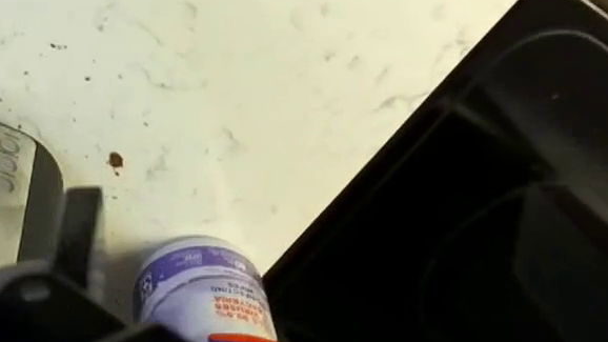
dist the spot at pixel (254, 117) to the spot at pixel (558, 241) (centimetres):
40.7
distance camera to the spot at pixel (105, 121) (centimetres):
52.8
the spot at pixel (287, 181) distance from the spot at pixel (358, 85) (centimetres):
9.3
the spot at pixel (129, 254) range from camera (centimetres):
60.0
